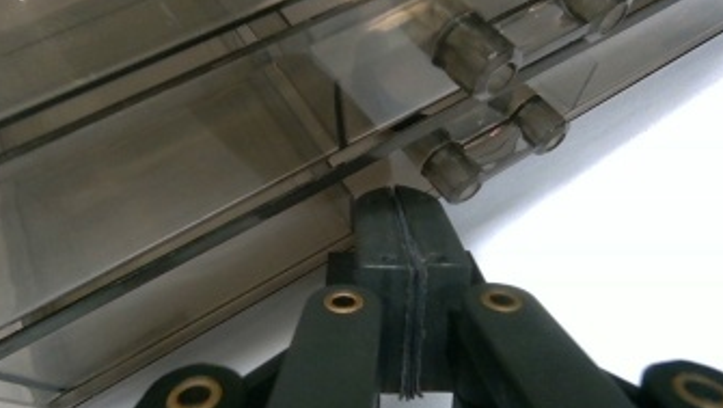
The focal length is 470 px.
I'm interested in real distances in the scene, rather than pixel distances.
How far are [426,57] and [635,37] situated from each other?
6.0 cm

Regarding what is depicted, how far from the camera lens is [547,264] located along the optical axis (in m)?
0.118

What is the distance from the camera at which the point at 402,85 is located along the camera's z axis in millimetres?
83

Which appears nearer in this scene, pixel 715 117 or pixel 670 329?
pixel 670 329

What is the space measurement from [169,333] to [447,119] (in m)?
0.075

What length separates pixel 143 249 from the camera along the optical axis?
68 mm

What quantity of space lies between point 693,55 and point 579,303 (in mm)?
97

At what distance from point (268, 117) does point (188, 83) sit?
1.5 centimetres

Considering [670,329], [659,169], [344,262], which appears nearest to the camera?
[344,262]

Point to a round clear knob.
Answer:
(452, 169)

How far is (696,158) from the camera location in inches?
5.21

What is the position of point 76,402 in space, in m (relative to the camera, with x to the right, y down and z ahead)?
(-0.063, 0.044, 0.100)

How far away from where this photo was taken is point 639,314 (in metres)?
0.111

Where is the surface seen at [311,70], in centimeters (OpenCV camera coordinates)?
(-0.7, -2.0, 6.9)

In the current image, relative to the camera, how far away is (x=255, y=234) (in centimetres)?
9.3

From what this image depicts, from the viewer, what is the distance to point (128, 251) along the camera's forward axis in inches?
2.62

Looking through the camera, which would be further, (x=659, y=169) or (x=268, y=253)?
(x=659, y=169)

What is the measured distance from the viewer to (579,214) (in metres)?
0.124
